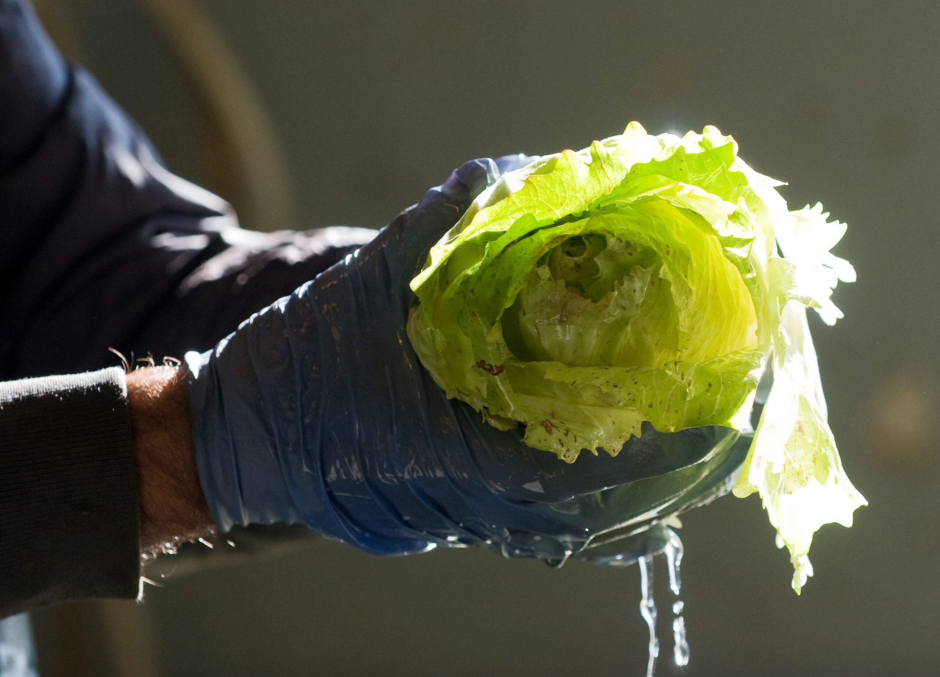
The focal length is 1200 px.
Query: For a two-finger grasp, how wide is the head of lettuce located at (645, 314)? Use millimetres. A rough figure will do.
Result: 134 millimetres
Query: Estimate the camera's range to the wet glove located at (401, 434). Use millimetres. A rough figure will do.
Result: 429 millimetres or so.
